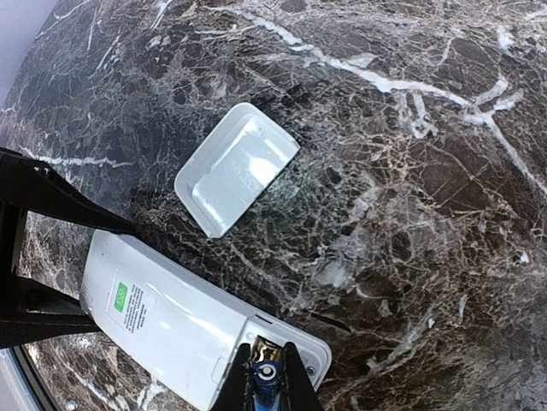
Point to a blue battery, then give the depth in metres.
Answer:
[267,374], 0.081 metres

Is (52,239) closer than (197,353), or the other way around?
(197,353)

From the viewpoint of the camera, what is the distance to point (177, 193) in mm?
135

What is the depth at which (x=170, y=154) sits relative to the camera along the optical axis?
0.515 ft

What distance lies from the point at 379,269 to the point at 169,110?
0.143 m

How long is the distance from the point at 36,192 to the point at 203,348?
0.104 metres

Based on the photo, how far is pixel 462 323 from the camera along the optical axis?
8.7 centimetres

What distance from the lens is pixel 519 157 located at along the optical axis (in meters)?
0.086

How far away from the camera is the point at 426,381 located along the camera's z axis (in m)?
0.088

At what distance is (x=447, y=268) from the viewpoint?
0.306ft

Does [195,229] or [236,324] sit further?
[195,229]

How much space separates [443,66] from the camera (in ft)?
0.337

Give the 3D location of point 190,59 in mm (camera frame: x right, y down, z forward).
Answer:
(-48, -93, 165)

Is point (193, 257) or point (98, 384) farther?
point (98, 384)

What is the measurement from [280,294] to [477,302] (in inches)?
3.15

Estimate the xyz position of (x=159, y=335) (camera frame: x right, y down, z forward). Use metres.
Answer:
(-0.049, 0.059, 0.120)

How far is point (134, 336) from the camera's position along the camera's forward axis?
0.126 meters

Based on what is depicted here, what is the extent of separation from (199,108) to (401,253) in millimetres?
125
